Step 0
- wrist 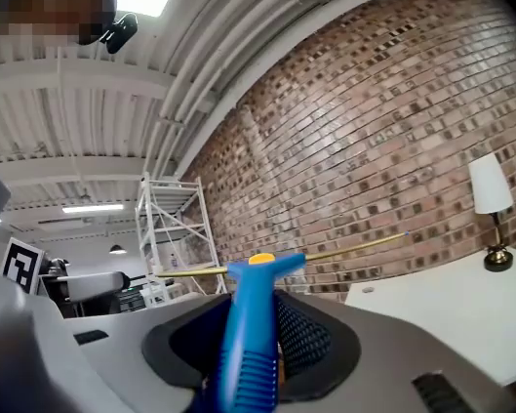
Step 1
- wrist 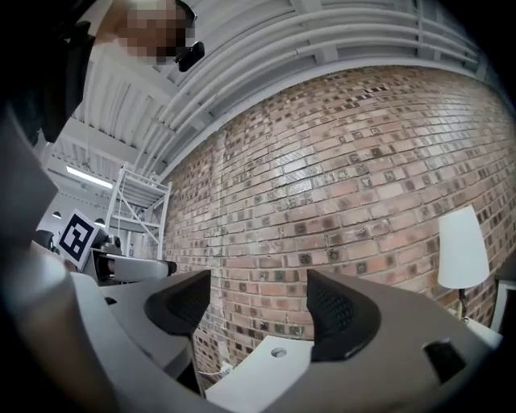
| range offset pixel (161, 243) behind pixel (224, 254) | 16 inches |
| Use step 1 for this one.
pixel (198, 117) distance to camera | 51 inches |
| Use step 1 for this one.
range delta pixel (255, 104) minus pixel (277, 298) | 20 inches |
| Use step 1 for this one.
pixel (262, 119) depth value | 32 inches |
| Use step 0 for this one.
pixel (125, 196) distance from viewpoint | 110 inches |
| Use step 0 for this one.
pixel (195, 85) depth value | 43 inches |
